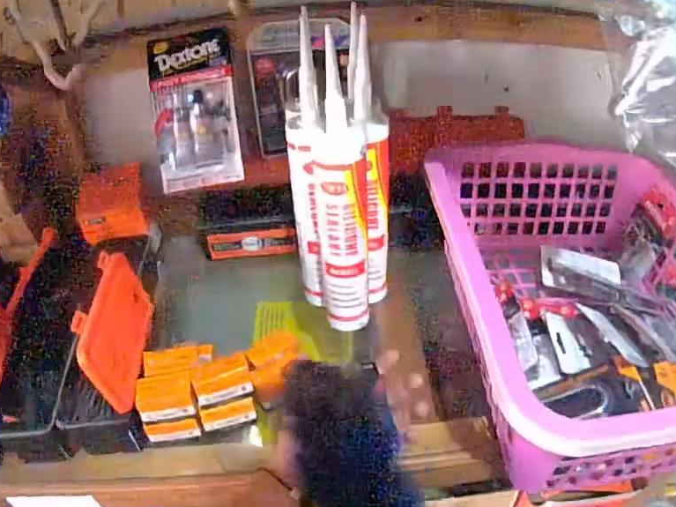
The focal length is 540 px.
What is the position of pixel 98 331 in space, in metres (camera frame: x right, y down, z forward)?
(-0.201, 0.059, 0.421)

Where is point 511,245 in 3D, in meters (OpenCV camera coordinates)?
(0.219, -0.015, 0.669)

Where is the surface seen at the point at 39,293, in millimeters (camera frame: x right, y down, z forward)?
(-335, 31, 545)

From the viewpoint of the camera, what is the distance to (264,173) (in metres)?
0.660

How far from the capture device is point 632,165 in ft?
2.046

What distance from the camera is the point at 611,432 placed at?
0.326 metres

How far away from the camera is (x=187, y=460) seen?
1.599 feet

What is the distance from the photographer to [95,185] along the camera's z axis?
639mm

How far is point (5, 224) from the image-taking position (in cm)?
59.3

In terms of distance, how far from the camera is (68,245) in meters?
0.595

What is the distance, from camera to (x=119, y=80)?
94.6 centimetres

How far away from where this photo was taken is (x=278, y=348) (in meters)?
0.523
